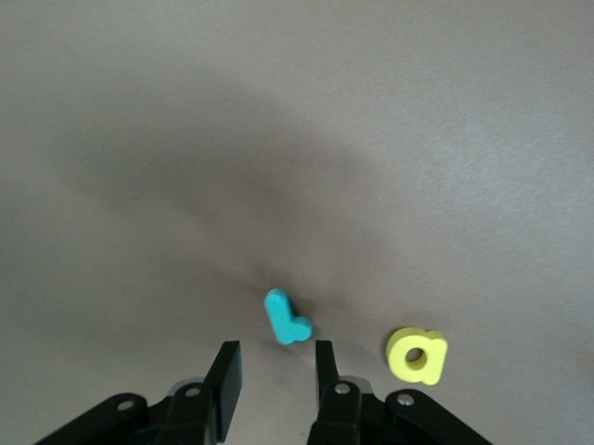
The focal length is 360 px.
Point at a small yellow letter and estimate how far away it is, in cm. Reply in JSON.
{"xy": [425, 368], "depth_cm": 16.6}
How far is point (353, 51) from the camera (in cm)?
14.4
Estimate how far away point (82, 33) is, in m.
0.15
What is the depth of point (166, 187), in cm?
16.3
